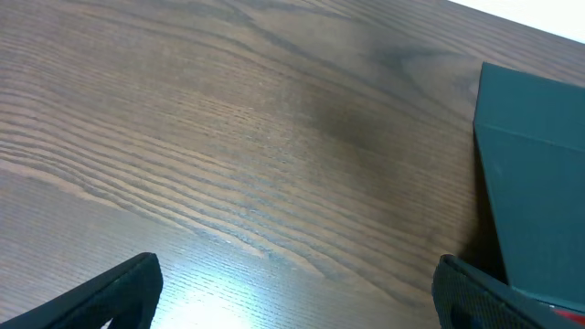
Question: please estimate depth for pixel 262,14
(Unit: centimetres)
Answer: around 34.6 cm

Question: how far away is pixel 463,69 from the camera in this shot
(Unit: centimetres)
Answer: around 34.5 cm

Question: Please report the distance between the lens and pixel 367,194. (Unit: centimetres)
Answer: around 31.6 cm

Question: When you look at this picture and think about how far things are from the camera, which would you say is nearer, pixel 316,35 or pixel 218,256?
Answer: pixel 218,256

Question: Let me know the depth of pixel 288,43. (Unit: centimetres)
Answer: around 34.1 cm

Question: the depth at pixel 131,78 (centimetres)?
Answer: around 32.6 cm

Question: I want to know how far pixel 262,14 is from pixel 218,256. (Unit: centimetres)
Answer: around 27.6 cm

